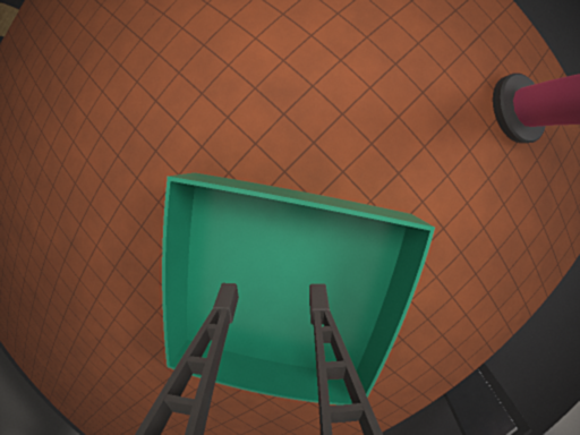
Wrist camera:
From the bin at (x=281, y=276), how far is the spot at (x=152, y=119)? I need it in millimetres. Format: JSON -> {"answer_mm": 243}
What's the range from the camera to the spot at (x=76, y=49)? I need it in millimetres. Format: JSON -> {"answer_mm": 266}
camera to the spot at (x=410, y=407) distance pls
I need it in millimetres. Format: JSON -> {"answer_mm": 346}
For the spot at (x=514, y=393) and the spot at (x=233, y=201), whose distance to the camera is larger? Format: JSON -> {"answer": "spot at (x=514, y=393)"}
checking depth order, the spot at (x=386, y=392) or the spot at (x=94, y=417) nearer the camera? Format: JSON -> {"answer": "spot at (x=386, y=392)"}
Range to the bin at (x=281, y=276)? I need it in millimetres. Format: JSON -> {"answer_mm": 307}
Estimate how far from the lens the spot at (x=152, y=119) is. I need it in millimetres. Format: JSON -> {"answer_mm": 283}
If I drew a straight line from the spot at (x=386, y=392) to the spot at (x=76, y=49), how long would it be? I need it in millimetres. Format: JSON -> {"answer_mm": 712}
